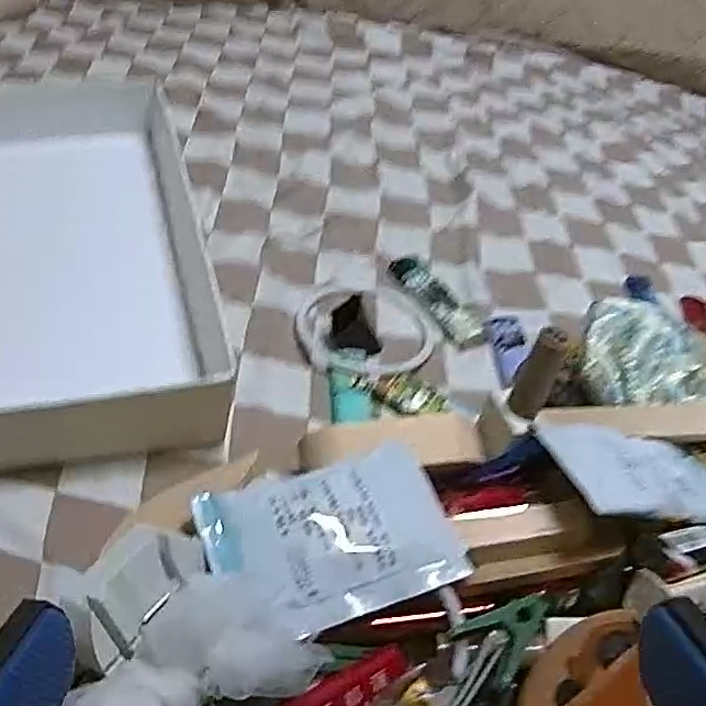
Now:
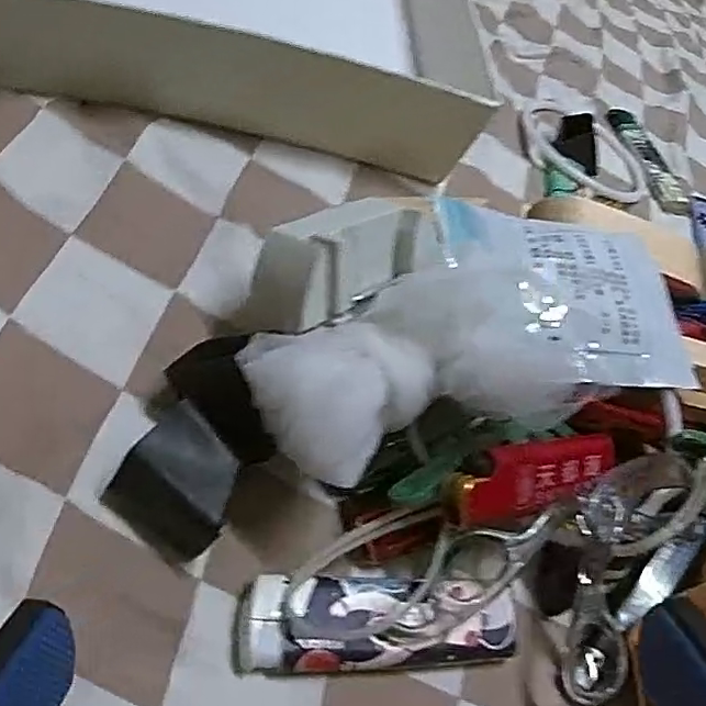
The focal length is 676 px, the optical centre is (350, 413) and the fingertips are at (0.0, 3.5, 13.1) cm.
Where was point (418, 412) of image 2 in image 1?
out of view
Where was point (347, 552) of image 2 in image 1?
out of view
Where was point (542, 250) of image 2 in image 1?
[286, 517]
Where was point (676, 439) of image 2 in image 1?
[456, 631]
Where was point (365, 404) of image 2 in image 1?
out of view
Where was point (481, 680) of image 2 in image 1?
out of view
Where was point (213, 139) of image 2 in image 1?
[24, 486]
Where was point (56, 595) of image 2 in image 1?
out of view
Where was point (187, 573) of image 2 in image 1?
out of view
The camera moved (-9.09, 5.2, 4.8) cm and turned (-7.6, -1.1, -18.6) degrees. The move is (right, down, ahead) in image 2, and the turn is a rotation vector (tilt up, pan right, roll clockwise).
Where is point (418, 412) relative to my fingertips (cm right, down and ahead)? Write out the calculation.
Same point in image 1: out of view, so can't triangulate
Depth ≈ 17.3 cm
Right of the camera = (x − centre x) × depth / focal length = (418 − 350) × 17.3 / 676 = 1.7 cm
Down from the camera = (y − centre y) × depth / focal length = (412 − 413) × 17.3 / 676 = 0.0 cm
From the fingertips = (right, down, depth) − fingertips = (1.7, 0.0, 17.3) − (0.0, 3.5, 13.1) = (1.7, -3.5, 4.2) cm
Between the fingers? no
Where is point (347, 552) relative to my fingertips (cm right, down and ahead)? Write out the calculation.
Same point in image 1: out of view, so can't triangulate
Depth ≈ 19.0 cm
Right of the camera = (x − centre x) × depth / focal length = (347 − 350) × 19.0 / 676 = -0.1 cm
Down from the camera = (y − centre y) × depth / focal length = (552 − 413) × 19.0 / 676 = 3.9 cm
From the fingertips = (right, down, depth) − fingertips = (-0.1, 3.9, 19.0) − (0.0, 3.5, 13.1) = (-0.1, 0.4, 5.9) cm
Between the fingers? no
